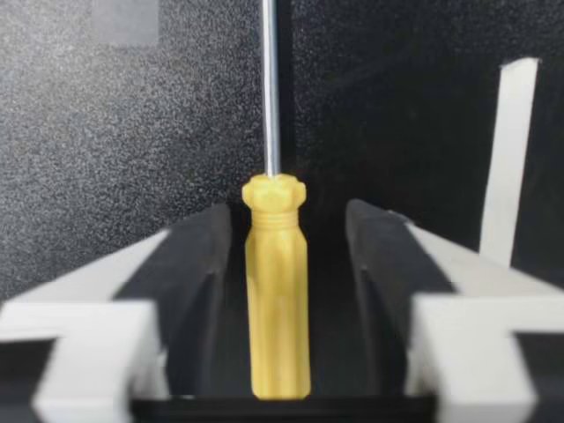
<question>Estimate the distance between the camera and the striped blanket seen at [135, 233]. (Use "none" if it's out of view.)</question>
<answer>none</answer>
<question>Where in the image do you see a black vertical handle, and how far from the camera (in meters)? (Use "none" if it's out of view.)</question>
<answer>none</answer>
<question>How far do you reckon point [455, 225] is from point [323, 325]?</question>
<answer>0.049 m</answer>
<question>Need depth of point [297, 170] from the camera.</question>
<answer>0.160 m</answer>
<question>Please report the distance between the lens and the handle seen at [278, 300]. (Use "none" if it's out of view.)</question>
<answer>0.158 m</answer>
